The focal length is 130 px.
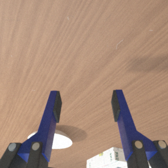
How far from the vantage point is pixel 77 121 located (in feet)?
0.841

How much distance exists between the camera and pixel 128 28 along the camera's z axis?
0.386 feet

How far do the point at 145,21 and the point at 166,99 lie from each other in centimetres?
13.3

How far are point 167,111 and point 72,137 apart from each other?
21.6 cm

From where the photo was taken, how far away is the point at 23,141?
352mm

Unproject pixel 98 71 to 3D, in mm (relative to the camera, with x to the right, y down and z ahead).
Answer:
(18, -15, 159)

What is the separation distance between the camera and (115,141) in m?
0.327

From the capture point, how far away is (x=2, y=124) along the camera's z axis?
279 millimetres

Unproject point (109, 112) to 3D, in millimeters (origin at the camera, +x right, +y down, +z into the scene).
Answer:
(46, 50, 226)

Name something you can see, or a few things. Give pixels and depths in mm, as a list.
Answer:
- box (109, 162): 350 mm

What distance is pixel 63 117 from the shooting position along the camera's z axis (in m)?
0.246

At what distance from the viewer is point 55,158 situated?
47.2 cm

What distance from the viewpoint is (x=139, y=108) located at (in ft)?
0.701

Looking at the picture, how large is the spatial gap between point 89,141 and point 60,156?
174 millimetres
